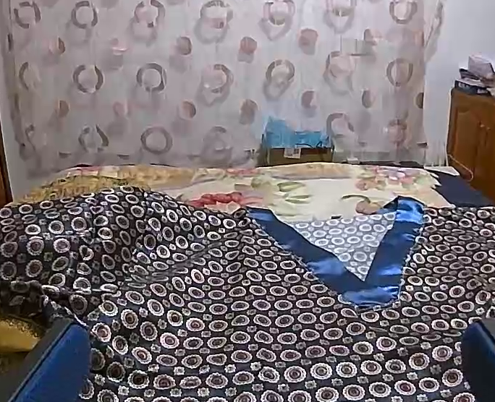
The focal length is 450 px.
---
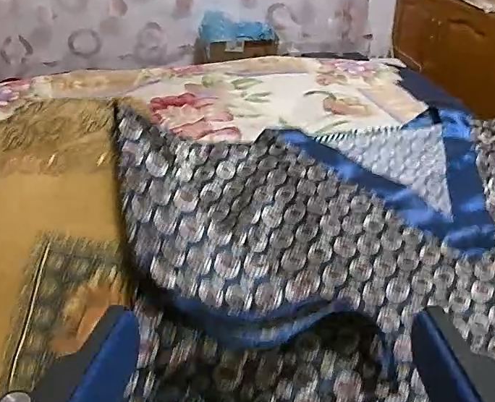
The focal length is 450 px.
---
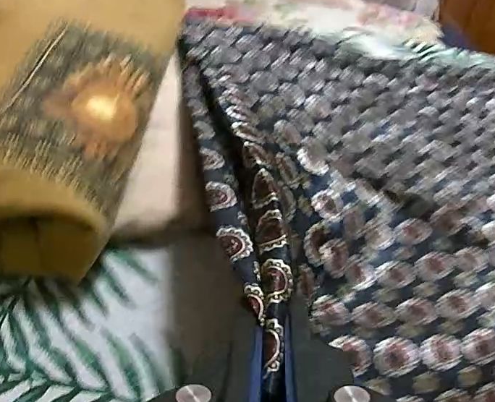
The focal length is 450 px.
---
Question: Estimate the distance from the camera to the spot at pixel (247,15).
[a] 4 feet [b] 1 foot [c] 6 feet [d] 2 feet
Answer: [a]

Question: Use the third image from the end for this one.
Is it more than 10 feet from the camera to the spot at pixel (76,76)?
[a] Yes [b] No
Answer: [b]

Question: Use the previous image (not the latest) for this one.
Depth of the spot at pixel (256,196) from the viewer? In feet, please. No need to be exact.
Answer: 1 foot

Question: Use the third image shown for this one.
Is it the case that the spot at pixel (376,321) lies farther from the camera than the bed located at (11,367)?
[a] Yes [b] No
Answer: [a]

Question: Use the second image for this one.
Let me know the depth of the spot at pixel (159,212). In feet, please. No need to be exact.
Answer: 1 foot

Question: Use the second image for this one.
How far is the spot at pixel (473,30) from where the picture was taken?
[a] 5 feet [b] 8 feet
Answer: [a]

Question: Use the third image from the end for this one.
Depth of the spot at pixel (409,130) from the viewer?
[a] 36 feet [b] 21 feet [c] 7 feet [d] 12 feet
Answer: [c]

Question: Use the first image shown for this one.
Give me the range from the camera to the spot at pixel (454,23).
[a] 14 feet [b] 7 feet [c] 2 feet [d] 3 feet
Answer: [b]

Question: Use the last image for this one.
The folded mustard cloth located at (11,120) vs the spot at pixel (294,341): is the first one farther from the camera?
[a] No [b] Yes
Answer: [b]

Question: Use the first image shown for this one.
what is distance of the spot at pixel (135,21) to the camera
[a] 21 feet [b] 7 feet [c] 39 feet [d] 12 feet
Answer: [b]

